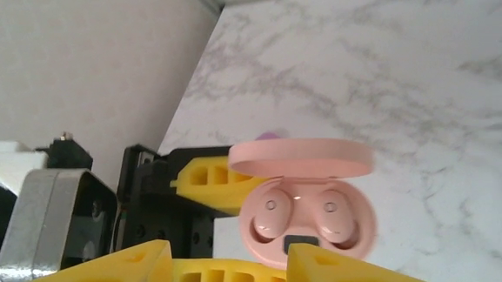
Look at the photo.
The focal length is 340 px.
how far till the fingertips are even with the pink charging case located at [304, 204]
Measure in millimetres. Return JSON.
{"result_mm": 52}
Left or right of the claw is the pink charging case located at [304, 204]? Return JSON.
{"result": "right"}
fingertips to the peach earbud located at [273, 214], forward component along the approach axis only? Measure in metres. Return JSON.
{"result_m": 0.050}
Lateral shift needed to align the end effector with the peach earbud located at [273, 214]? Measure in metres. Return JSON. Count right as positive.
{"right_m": 0.019}
